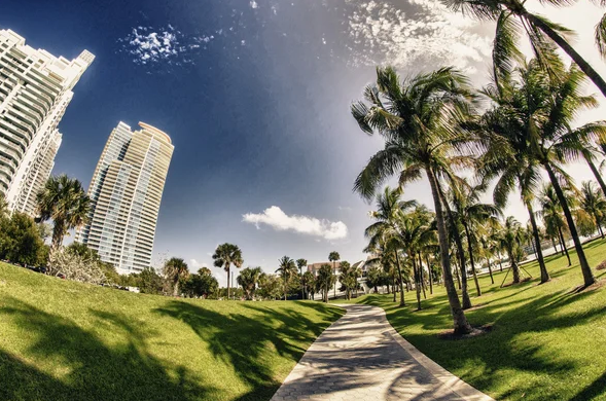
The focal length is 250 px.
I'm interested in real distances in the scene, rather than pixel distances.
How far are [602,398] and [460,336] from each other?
21.1ft

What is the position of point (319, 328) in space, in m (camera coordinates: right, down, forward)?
(1.21, 9.43, 18.54)

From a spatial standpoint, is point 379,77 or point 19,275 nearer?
point 19,275

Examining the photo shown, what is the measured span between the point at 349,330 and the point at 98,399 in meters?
15.5

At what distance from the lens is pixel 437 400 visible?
18.1 feet

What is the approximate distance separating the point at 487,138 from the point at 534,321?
717 centimetres

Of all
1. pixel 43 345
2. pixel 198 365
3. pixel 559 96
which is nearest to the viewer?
pixel 43 345

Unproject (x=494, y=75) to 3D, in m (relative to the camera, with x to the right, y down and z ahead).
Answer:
(6.37, -4.16, 8.41)

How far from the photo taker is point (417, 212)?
25.9m

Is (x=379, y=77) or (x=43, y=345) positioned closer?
(x=43, y=345)

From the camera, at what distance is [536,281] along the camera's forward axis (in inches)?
802

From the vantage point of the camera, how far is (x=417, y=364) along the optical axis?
8258 millimetres

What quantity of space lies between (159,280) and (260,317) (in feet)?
155

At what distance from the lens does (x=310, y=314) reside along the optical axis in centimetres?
2355

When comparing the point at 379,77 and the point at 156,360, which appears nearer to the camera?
the point at 156,360

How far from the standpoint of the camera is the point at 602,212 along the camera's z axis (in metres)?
37.9

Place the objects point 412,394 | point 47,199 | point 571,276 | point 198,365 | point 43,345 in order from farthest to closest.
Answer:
1. point 47,199
2. point 571,276
3. point 198,365
4. point 412,394
5. point 43,345

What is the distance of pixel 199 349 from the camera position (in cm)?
827

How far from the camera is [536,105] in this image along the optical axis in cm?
1233

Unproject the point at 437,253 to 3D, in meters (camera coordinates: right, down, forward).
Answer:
(18.98, 7.47, 35.57)

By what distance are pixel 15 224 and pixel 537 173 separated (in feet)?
201

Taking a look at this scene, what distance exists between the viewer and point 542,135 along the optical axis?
486 inches

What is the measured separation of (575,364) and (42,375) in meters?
10.3
